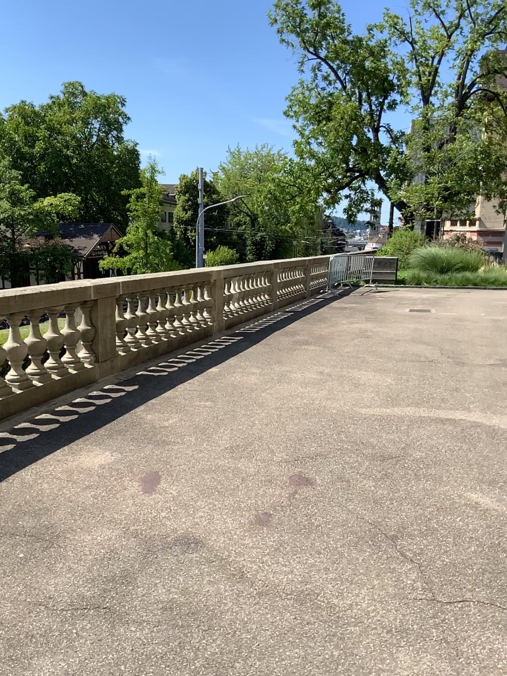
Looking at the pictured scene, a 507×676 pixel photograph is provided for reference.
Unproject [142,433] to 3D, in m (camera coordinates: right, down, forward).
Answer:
(-0.89, 0.83, 4.53)

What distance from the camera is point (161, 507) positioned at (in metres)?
3.21

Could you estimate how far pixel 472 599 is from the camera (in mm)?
2367

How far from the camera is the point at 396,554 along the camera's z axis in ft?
8.89

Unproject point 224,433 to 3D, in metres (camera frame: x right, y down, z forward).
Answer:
(-0.23, 0.82, 4.52)

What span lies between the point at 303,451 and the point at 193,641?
207 centimetres

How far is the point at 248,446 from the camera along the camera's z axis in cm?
421

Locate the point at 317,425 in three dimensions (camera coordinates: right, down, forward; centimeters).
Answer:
(54, 79, 467)

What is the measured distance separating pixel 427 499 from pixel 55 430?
2.92 meters

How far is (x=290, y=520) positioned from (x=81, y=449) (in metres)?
1.87

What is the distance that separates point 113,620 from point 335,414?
2966mm

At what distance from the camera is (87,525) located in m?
3.03

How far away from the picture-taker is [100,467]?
12.5ft

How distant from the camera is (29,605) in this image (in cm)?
237

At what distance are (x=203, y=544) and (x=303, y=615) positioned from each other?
713 mm

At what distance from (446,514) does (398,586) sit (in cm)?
78

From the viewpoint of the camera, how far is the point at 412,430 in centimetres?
443

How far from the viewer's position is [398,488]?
11.3 feet
